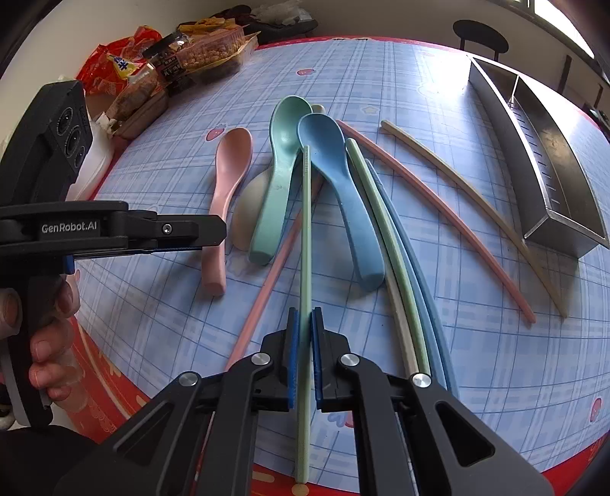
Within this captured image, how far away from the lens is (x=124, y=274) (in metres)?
0.18

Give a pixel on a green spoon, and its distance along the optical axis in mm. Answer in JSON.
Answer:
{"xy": [280, 168], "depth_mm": 155}

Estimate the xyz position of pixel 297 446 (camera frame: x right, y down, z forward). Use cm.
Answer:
(-0.3, 10.8, 9.8)

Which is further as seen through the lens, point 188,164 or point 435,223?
point 188,164

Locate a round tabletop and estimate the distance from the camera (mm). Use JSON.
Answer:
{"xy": [476, 343], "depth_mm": 102}

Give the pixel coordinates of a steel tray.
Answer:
(541, 168)

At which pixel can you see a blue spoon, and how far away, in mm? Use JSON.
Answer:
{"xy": [342, 191], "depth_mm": 139}

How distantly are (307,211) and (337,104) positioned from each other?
151 mm

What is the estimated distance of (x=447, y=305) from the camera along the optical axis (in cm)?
11.6

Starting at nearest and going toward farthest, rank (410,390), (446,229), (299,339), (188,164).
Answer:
(410,390)
(299,339)
(446,229)
(188,164)

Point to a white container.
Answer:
[95,160]

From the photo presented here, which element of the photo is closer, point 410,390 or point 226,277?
point 410,390

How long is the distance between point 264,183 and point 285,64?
0.973 ft

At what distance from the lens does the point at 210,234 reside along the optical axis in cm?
13.1

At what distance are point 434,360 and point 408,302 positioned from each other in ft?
0.12

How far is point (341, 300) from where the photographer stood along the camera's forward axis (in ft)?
0.43

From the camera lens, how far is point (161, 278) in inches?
6.63

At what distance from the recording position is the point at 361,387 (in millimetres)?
66

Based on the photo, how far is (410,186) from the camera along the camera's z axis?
0.501 ft

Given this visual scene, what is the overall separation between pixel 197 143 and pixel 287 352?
257mm

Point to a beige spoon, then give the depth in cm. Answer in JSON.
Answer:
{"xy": [248, 213], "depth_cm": 15.1}

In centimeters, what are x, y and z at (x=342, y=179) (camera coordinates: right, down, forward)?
(2.6, -4.8, 14.6)

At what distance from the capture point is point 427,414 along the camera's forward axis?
0.05m
